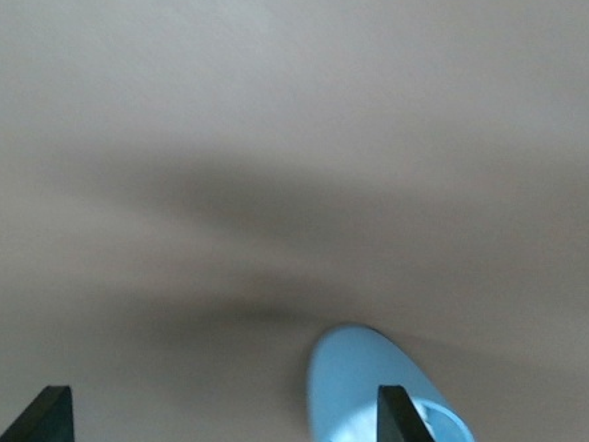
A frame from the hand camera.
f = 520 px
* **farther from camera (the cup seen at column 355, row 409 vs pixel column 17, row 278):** pixel column 17, row 278
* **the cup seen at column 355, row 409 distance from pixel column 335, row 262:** 10.6 centimetres
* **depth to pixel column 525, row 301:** 36.5 centimetres
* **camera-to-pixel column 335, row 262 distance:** 34.0 centimetres
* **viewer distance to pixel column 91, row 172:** 30.5 centimetres
